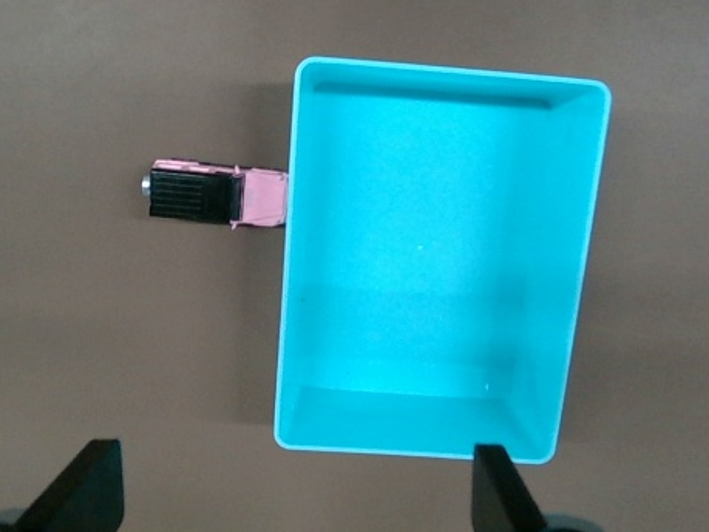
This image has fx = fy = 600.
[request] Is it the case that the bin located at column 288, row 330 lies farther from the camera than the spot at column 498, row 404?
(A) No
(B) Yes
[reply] (A)
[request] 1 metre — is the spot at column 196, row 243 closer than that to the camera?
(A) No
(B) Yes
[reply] (B)
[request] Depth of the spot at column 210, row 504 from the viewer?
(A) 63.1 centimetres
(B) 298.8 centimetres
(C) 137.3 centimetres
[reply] (A)
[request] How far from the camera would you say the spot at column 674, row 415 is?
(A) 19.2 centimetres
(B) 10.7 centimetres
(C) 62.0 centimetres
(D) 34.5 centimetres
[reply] (C)
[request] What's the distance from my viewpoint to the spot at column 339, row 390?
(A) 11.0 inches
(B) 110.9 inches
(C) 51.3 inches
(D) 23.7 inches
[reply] (D)
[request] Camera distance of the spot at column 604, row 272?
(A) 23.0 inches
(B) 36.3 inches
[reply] (A)
